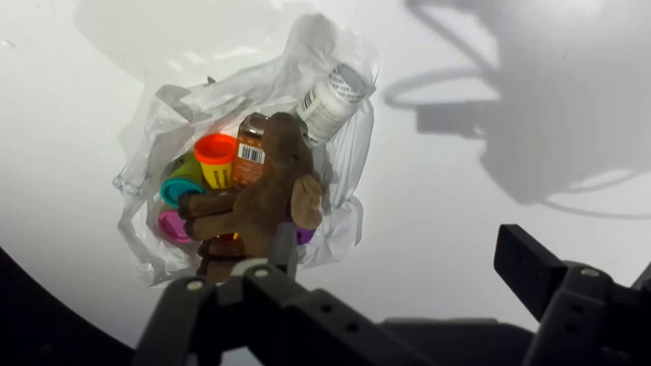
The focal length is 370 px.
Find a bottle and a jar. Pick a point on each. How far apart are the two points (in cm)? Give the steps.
Bottle: at (330, 106), depth ≈ 38.0 cm
Jar: at (249, 162), depth ≈ 42.5 cm
Gap across the image ≈ 10.7 cm
Depth gap = 42.5 − 38.0 = 4.5 cm
Total distance = √(gap across the image² + depth gap²) = √(10.7² + 4.5²) = 11.6 cm
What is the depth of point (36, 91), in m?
0.468
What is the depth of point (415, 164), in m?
0.449
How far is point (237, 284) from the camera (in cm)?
11.6
